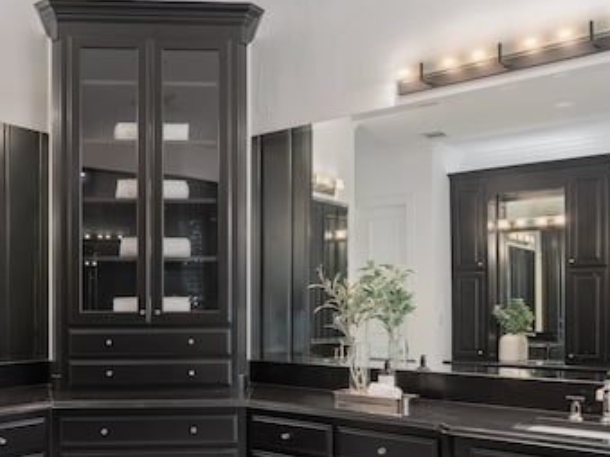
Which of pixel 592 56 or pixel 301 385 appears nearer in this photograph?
pixel 592 56

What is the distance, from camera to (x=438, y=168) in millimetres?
3334

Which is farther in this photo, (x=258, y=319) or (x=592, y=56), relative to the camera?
(x=258, y=319)

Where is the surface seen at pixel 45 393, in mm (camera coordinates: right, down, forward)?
(-1209, 768, 3177)

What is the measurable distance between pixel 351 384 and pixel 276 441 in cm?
47

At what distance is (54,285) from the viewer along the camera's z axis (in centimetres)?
330

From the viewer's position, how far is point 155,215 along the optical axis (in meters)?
3.37

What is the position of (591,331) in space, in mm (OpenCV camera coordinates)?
(1092, 408, 2934)

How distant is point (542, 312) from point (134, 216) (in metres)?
1.85

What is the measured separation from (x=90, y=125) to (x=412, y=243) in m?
1.62

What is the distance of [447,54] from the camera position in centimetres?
326

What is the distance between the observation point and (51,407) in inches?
114

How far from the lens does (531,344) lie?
3.04 m

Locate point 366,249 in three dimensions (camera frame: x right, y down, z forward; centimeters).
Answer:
(28, 10, 346)

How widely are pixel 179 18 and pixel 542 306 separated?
2081 millimetres

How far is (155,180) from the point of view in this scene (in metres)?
3.40

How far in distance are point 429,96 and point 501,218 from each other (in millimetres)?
615

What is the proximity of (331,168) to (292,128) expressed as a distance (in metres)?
0.31

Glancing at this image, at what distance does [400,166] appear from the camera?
3406mm

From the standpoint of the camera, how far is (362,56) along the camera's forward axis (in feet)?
11.5
